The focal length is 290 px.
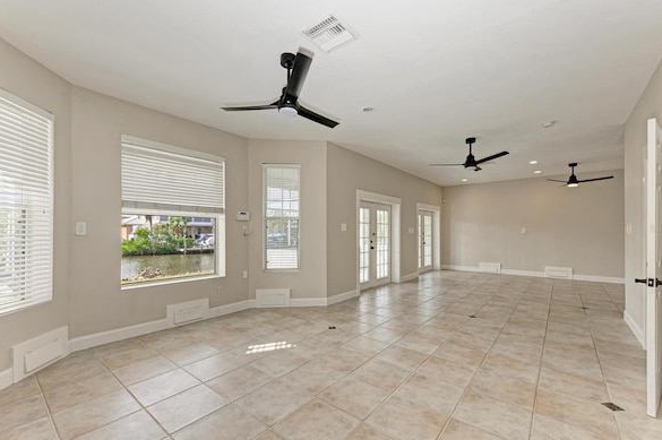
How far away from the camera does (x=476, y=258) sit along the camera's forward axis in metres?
9.44

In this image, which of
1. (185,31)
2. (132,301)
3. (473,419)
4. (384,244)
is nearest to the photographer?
(473,419)

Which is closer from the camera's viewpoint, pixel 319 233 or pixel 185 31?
pixel 185 31

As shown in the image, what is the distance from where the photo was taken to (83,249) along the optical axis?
332 centimetres

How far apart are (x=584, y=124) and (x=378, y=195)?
11.8 feet

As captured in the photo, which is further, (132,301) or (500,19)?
(132,301)

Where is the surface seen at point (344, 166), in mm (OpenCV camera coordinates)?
(258, -1018, 5712)

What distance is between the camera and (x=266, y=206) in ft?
16.9

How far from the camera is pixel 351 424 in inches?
78.0

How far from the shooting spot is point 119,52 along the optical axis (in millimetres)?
2713

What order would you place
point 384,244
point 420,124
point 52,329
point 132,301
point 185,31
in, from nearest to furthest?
point 185,31, point 52,329, point 132,301, point 420,124, point 384,244

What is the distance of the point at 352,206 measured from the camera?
588cm

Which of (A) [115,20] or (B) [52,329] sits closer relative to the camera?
(A) [115,20]

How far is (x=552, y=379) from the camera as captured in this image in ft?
8.58

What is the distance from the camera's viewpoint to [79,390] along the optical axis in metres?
2.40

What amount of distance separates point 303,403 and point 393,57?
3.07m

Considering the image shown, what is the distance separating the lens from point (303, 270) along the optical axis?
5.16 meters

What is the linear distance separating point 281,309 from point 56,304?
2846mm

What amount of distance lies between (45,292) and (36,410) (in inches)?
49.5

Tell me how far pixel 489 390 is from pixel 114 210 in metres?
4.41

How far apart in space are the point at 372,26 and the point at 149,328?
4245 millimetres

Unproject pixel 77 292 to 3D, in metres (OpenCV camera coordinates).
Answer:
(-2.86, 0.82, 3.26)

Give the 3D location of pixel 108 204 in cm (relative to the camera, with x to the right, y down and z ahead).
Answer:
(-269, -19, 353)
